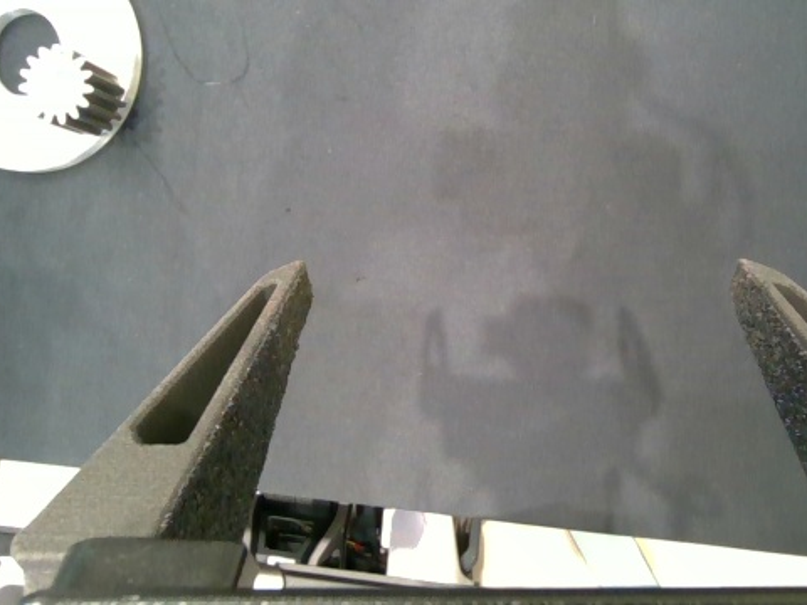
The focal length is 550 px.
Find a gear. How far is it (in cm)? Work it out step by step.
Location: (76, 93)
Edge pixels: (52, 123), (89, 62)
Apparent size = √((89 - 52)² + (123 - 62)²) = 71 px
Actual size ≈ 3.8 cm
Depth = focal length × actual size / apparent size = 550 × 3.8 / 71 = 29.4 cm
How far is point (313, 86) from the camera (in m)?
0.31
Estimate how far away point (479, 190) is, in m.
0.30
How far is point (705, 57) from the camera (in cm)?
29.3
